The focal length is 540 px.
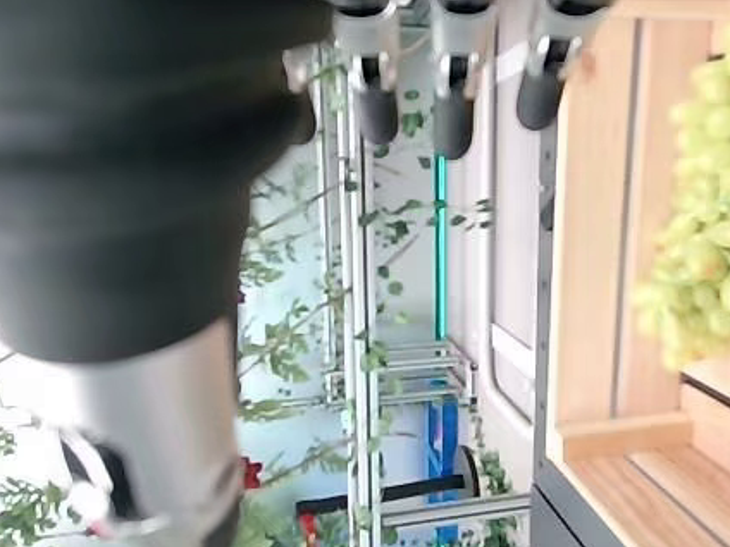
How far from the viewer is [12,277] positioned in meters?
0.06

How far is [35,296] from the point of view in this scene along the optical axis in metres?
0.06

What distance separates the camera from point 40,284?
61 mm

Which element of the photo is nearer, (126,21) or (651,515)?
(126,21)

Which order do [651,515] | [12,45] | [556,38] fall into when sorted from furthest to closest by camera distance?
1. [651,515]
2. [556,38]
3. [12,45]

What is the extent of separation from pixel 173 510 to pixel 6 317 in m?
0.04

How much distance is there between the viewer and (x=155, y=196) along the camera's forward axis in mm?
58

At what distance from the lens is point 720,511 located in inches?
14.24

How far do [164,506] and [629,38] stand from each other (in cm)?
41.3

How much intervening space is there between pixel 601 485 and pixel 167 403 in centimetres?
40.8

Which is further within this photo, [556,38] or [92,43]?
[556,38]

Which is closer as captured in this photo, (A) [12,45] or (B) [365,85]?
(A) [12,45]

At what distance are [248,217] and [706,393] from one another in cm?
44.8

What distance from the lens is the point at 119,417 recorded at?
0.08m

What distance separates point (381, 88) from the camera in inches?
6.69

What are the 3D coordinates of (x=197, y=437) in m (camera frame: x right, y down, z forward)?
(-0.027, 0.026, 0.087)

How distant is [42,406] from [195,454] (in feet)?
0.08

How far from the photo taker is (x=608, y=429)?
43.5cm

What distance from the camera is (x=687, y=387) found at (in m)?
0.43

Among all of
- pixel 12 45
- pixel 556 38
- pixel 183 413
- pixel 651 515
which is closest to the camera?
pixel 12 45

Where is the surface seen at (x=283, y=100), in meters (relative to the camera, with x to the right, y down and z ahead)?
(-0.010, -0.021, 0.065)

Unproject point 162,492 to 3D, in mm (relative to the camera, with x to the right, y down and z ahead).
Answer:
(-32, 35, 88)
